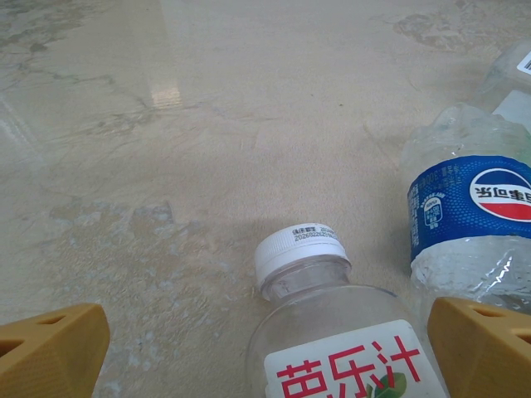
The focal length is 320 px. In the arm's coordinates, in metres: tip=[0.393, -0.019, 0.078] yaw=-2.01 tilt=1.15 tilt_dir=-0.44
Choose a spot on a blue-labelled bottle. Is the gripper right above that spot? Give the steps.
Blue-labelled bottle: at (470, 219)
Spot straight below the gripper: (264, 336)
Offset right in the image ≈ 0.080 m
Offset up in the image ≈ 0.040 m
Image right, in the arm's axes = (cos(yaw), sin(yaw)) = (cos(-2.01), sin(-2.01)) = (-0.425, -0.905)
Image up, in the arm's axes = (-sin(yaw), cos(yaw)) = (0.905, -0.425)
Move = offset right × image right + offset up × image up = 0.080 × (-0.425, -0.905) + 0.040 × (0.905, -0.425) = (0.002, -0.089) m
Target = tip + move = (0.393, -0.019) + (0.002, -0.089) = (0.395, -0.108) m
Length of the move = √(0.002² + (-0.089)²) = 0.089 m
Lined up (within 0.02 m)? 0.089 ≥ 0.02, so no
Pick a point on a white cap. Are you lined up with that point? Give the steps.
White cap: at (300, 250)
Spot straight below the gripper: (264, 336)
Offset right in the image ≈ 0.014 m
Offset up in the image ≈ 0.031 m
Image right, in the arm's axes = (cos(yaw), sin(yaw)) = (cos(-2.01), sin(-2.01)) = (-0.425, -0.905)
Image up, in the arm's axes = (-sin(yaw), cos(yaw)) = (0.905, -0.425)
Move = offset right × image right + offset up × image up = 0.014 × (-0.425, -0.905) + 0.031 × (0.905, -0.425) = (0.022, -0.026) m
Target = tip + move = (0.393, -0.019) + (0.022, -0.026) = (0.415, -0.045) m
Length of the move = √(0.022² + (-0.026)²) = 0.034 m
Lined up (within 0.02 m)? 0.034 ≥ 0.02, so no
